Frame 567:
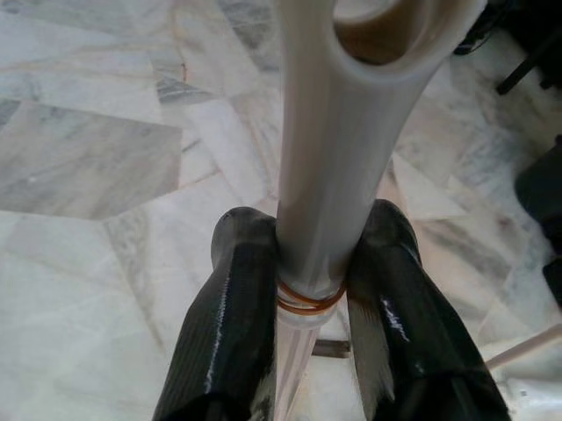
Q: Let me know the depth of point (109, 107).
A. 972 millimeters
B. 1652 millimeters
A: A
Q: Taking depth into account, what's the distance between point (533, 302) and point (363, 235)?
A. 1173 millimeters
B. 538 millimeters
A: A
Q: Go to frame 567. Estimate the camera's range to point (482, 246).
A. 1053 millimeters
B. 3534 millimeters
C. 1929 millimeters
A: A
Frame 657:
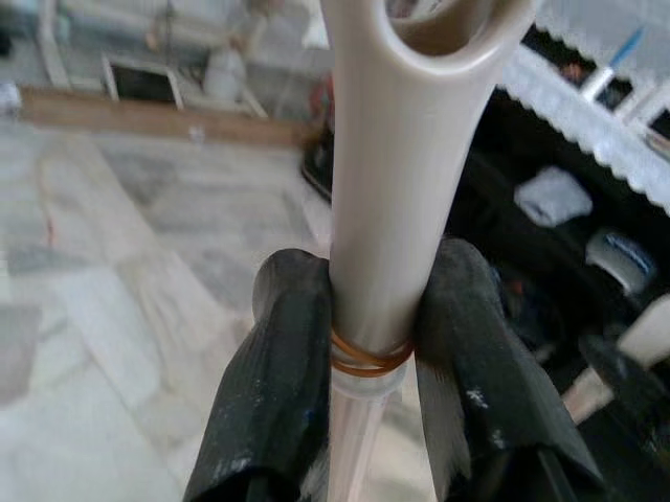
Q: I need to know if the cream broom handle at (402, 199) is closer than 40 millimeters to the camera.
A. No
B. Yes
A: A
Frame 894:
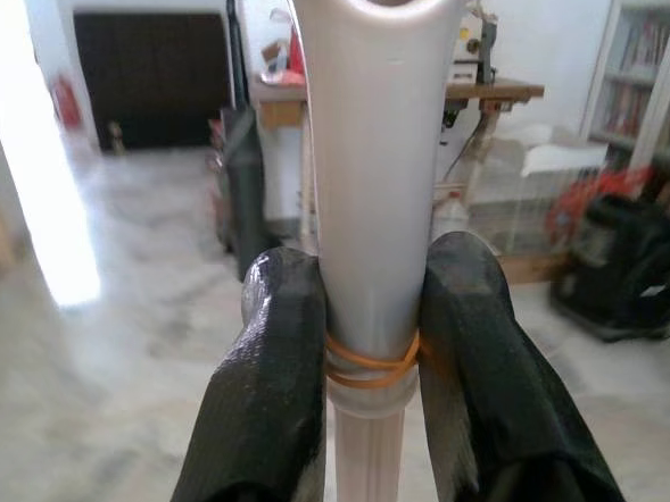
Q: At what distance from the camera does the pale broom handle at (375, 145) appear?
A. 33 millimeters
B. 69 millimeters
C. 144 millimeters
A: B
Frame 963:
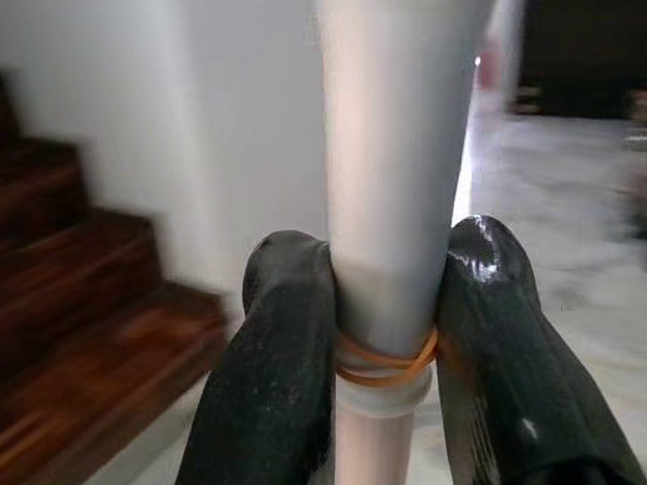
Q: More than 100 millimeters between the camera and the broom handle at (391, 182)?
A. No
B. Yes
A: A
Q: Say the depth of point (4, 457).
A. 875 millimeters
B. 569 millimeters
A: A
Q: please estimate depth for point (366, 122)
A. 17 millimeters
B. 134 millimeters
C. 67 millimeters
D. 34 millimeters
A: C
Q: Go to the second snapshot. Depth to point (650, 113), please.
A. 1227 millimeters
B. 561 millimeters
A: A
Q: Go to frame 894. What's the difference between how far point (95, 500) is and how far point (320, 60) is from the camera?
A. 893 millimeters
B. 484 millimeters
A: A
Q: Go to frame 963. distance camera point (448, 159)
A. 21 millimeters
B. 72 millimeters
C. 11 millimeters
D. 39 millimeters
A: B
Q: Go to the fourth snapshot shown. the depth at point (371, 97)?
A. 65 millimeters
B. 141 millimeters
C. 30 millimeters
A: A
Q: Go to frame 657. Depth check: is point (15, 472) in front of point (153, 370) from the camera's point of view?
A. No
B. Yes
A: B
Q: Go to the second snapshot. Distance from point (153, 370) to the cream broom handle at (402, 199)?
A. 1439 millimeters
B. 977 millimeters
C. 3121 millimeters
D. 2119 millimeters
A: B
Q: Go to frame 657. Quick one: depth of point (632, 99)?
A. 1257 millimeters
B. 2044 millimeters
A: A
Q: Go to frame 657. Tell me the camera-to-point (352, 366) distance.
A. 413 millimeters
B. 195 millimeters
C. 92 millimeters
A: C
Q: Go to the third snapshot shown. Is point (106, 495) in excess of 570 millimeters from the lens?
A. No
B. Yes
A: B
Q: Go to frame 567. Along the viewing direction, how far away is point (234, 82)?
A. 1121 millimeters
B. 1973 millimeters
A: A
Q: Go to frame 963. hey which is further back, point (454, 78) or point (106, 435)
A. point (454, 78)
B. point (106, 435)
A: B
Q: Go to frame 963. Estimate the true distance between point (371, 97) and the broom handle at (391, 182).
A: 12 millimeters
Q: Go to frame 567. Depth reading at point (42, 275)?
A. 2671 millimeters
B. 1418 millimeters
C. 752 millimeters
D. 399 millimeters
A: C
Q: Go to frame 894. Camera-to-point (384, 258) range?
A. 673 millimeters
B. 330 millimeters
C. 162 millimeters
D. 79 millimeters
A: D
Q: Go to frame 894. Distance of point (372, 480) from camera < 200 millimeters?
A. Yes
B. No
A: A
